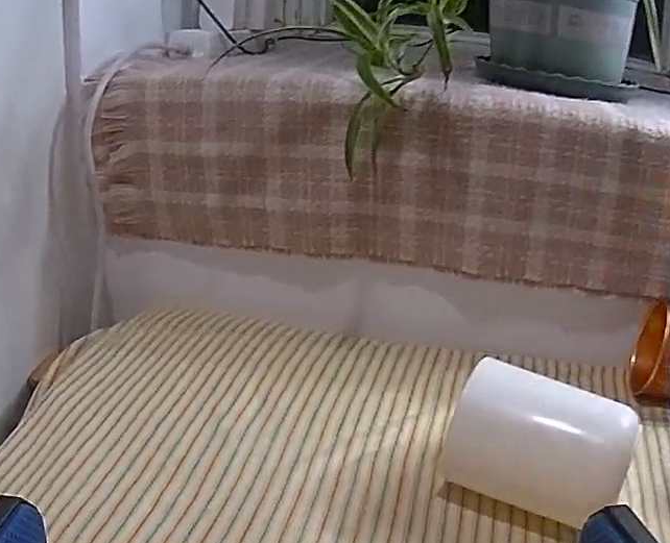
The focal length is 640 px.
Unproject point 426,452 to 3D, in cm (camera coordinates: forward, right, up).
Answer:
(38.6, 5.7, -11.2)

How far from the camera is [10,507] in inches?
3.54

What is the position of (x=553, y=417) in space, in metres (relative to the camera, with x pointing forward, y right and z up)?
(0.318, 0.115, -0.074)

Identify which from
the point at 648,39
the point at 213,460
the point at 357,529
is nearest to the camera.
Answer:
the point at 357,529

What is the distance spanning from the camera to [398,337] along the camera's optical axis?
19.84 inches

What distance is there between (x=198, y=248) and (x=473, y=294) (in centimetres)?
21.5

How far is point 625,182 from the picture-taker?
0.427 m

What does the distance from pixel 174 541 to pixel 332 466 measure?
10.6 cm

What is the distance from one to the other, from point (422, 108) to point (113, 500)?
321 millimetres

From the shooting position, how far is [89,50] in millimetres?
474

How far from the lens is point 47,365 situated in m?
0.477

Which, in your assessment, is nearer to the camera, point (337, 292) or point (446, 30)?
point (446, 30)

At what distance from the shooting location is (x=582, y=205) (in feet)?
1.438

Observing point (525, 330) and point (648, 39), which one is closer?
point (525, 330)

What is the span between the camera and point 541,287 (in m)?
0.466

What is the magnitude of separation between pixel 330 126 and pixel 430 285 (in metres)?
0.139

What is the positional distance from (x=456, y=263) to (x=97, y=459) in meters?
0.285

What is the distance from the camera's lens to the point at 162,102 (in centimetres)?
46.1

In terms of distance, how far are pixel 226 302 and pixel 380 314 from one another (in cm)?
12.4

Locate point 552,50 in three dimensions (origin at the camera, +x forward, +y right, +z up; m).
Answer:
(0.496, 0.182, 0.187)

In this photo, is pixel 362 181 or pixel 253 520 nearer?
pixel 253 520

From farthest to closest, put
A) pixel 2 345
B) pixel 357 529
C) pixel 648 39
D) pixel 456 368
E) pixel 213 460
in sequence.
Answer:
pixel 648 39
pixel 456 368
pixel 2 345
pixel 213 460
pixel 357 529

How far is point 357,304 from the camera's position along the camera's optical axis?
1.637 feet
